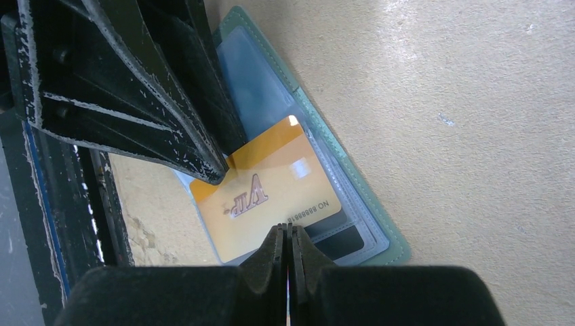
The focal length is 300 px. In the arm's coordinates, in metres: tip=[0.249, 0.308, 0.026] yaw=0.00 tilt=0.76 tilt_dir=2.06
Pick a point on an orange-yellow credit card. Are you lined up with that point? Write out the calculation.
Orange-yellow credit card: at (274, 190)
Spot straight below the gripper: (304, 226)
Gap right in the picture ≈ -0.013 m
Gap up in the picture ≈ 0.022 m
Picture right, in the arm's axes = (cos(yaw), sin(yaw)) = (cos(0.00), sin(0.00)) = (1.000, 0.000)
Picture up, in the arm's axes = (-sin(yaw), cos(yaw)) = (0.000, 1.000)
Move = gap right · picture right + gap up · picture up = -0.013 · (1.000, 0.000) + 0.022 · (0.000, 1.000) = (-0.013, 0.022) m
Target = tip + move = (0.249, 0.308) + (-0.013, 0.022) = (0.236, 0.330) m
Distance to move = √((-0.013)² + 0.022²) = 0.026 m
Lined up (within 0.02 m)? 0.026 ≥ 0.02, so no
